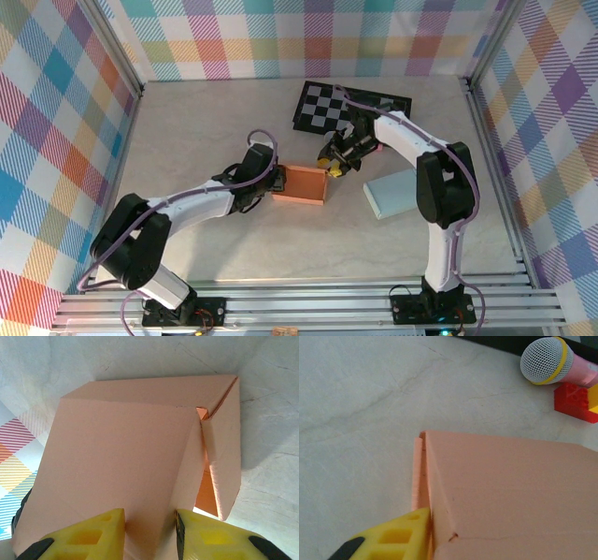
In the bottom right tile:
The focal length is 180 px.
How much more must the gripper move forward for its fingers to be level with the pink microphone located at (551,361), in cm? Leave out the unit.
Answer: 15.1
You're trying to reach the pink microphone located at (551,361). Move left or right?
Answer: right
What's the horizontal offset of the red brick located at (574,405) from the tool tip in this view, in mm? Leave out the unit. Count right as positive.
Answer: +156
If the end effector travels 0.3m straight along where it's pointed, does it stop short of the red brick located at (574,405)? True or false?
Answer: False
